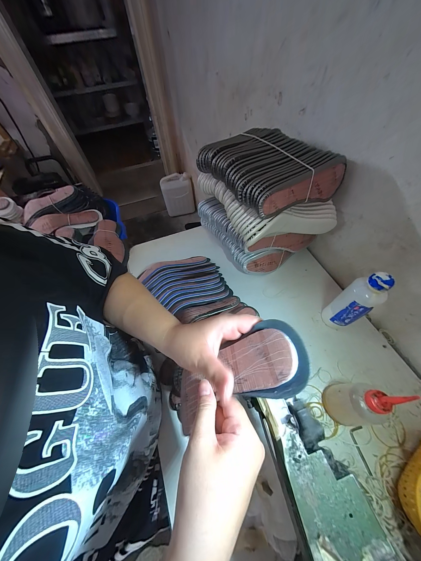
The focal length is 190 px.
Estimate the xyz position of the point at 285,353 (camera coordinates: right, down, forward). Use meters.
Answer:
(0.069, 0.067, 0.176)

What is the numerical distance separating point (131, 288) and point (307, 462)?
12.67 inches

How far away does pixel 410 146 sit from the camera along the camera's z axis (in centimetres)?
28.6

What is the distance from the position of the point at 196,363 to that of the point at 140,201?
1.831 metres

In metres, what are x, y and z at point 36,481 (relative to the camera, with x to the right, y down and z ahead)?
(-0.139, 0.160, 0.152)

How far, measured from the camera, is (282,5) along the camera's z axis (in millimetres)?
396

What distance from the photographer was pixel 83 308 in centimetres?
23.4

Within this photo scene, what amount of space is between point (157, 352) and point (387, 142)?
1.857ft

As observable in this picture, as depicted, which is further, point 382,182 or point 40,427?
point 382,182

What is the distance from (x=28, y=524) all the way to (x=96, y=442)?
7.1 centimetres

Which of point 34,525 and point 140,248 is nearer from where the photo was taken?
point 34,525

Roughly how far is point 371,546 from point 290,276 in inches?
17.22

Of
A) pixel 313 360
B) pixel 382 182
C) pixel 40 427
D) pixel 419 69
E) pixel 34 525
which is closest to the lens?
pixel 34 525

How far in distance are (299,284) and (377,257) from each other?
16.9 centimetres

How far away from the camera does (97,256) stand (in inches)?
12.62

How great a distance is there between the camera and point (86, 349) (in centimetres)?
21.3

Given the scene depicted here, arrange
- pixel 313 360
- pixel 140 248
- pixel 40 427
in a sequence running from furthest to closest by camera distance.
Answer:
pixel 140 248
pixel 313 360
pixel 40 427

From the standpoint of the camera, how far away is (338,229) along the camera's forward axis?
447mm

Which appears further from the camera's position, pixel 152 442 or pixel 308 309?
pixel 308 309

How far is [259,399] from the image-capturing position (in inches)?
9.12

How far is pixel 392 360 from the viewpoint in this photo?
400 millimetres

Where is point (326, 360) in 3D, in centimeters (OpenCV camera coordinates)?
(24.8, 17.2, 40.8)

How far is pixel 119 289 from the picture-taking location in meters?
0.322
